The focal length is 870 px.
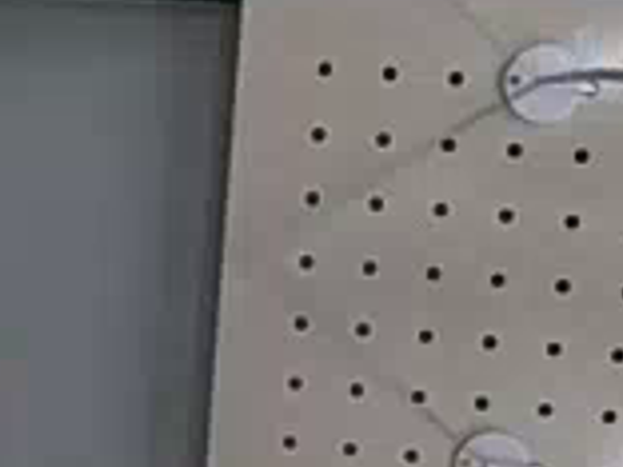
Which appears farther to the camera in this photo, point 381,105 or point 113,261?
point 113,261

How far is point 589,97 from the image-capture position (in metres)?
0.392

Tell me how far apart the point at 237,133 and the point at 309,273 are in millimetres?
72

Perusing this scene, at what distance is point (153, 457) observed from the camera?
0.448m

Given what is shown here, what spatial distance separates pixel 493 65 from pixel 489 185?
2.05 inches

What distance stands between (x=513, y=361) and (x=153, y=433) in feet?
0.612

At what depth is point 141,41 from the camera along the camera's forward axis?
428 millimetres

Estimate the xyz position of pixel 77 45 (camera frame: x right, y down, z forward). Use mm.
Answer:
(-116, -92, 429)

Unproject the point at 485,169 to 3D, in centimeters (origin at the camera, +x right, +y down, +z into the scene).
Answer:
(7.6, -2.8, 39.7)

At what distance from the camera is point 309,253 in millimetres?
402

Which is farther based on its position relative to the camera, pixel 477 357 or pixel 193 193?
pixel 193 193

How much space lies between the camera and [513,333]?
1.317ft

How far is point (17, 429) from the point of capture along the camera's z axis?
450 mm

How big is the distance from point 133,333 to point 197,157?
97 millimetres

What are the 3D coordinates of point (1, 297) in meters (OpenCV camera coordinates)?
(-0.163, 0.034, 0.443)

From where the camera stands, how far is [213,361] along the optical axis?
0.408 m

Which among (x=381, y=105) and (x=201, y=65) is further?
(x=201, y=65)

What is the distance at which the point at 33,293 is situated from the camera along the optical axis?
0.442 metres

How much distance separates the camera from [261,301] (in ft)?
1.328

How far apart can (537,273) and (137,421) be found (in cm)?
21.4

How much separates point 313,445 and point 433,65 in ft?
0.600
